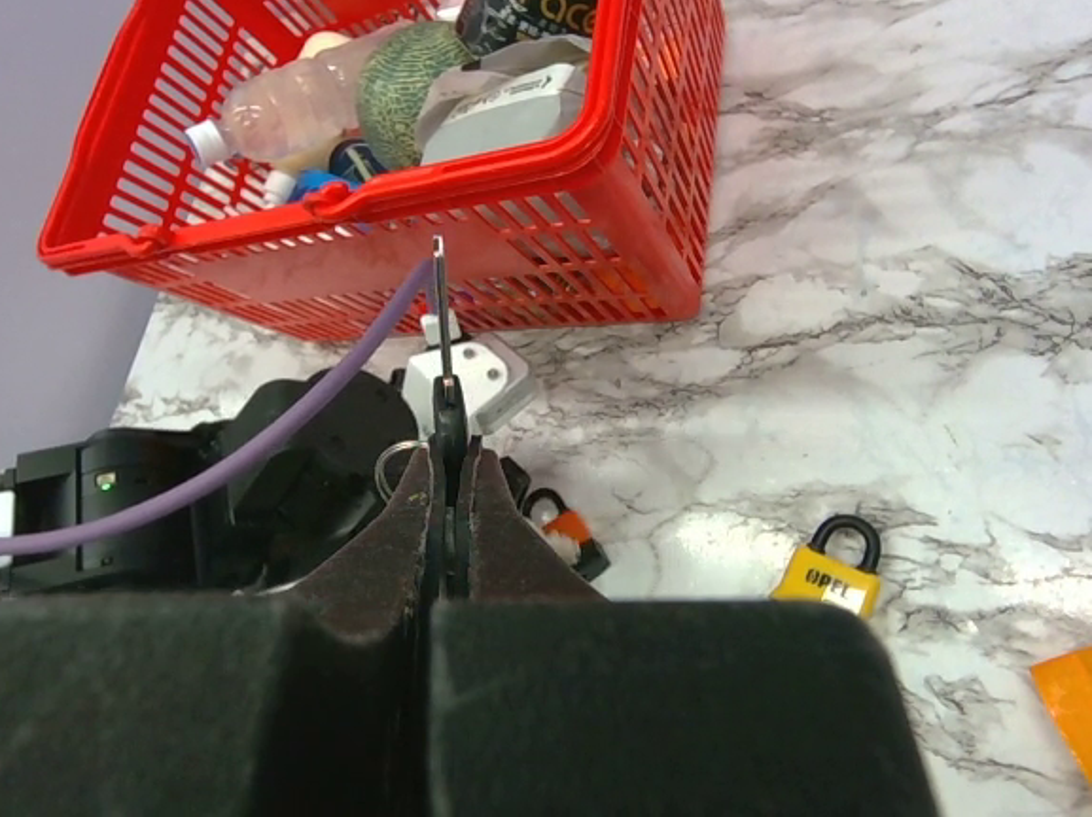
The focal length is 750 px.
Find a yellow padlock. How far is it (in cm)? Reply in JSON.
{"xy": [820, 579], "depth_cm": 38.6}
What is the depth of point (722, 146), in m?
0.544
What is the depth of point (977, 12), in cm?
47.8
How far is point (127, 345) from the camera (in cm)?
88.7
